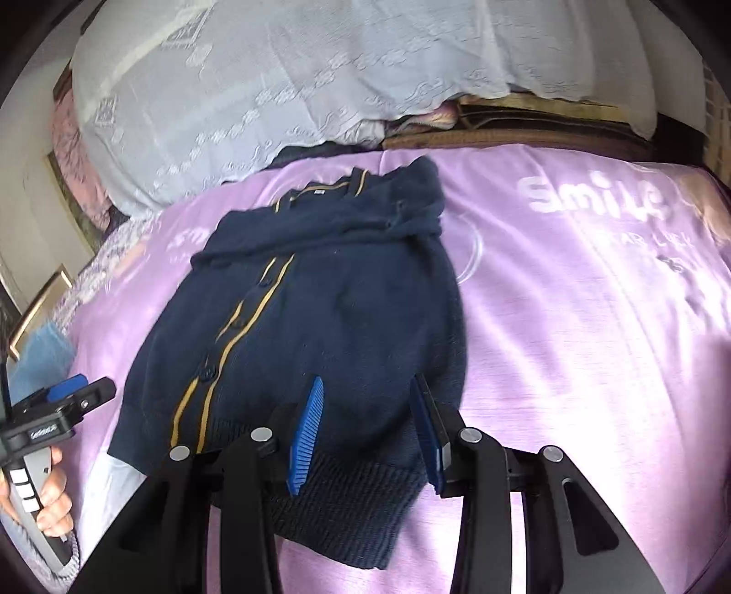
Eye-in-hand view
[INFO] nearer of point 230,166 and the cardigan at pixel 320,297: The cardigan at pixel 320,297
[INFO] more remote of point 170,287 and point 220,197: Point 220,197
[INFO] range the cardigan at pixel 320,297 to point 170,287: 276 millimetres
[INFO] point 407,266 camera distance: 237 millimetres
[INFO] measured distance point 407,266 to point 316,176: 321 millimetres
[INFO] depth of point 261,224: 363 millimetres
